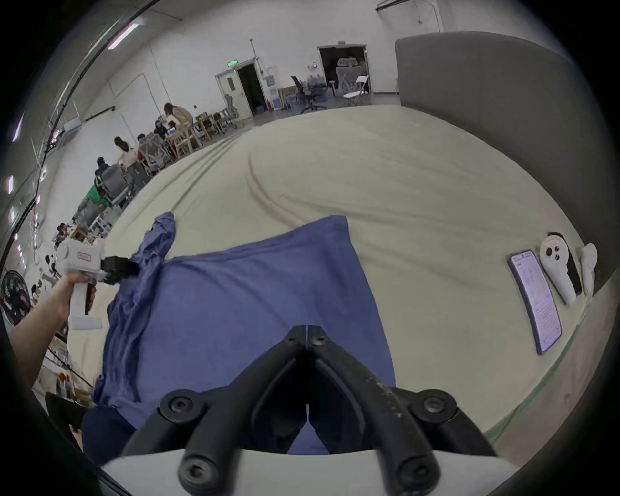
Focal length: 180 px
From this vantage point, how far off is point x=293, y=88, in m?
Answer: 4.223 metres
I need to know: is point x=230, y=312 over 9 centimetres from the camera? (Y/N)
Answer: Y
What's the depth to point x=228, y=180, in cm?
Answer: 48.3 centimetres
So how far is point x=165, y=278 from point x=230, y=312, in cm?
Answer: 18.2 centimetres
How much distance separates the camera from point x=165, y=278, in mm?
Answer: 275 millimetres
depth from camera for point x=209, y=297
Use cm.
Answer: 23.4 centimetres
